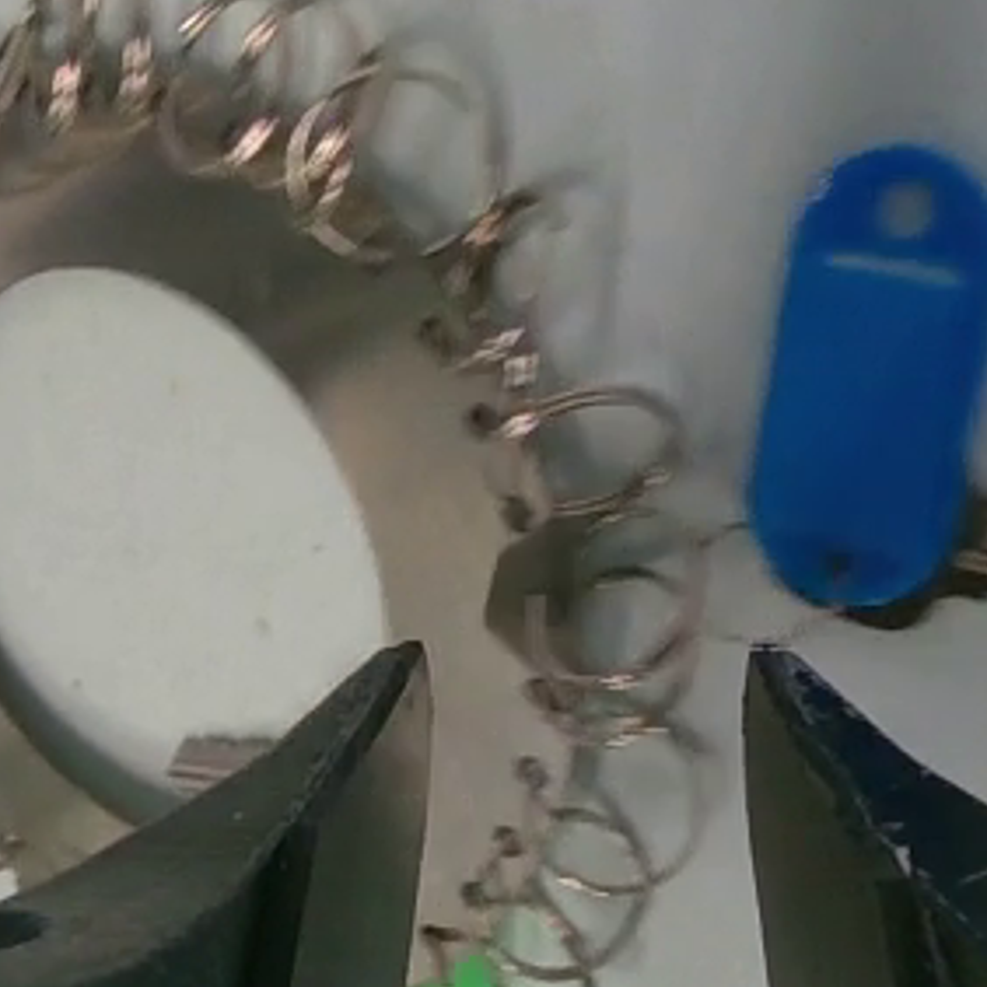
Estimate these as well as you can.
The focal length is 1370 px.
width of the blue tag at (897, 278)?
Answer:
Approx. 2.2 centimetres
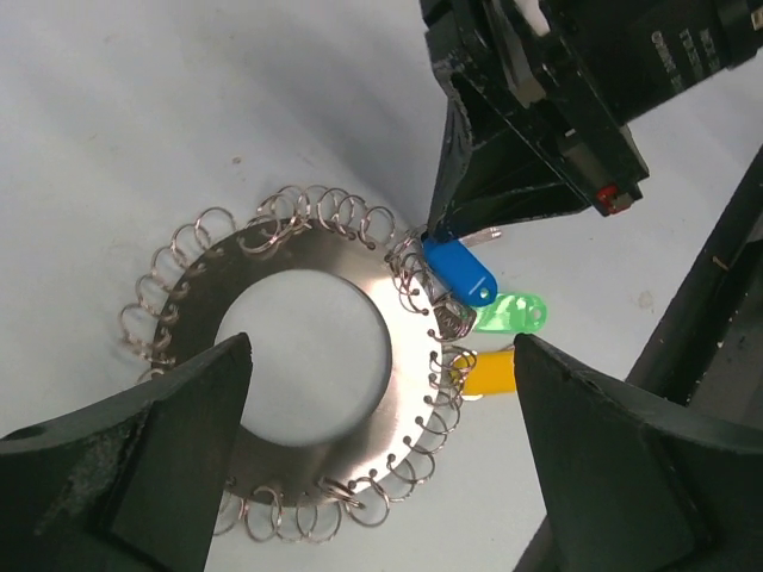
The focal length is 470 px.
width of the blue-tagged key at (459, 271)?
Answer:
Approx. 2.1 centimetres
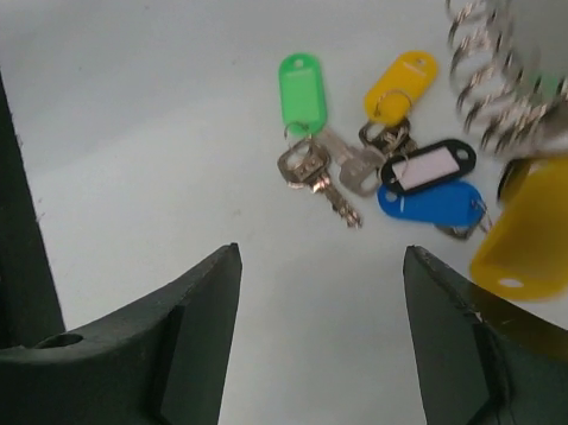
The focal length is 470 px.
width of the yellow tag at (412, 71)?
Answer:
Approx. 2.1 centimetres
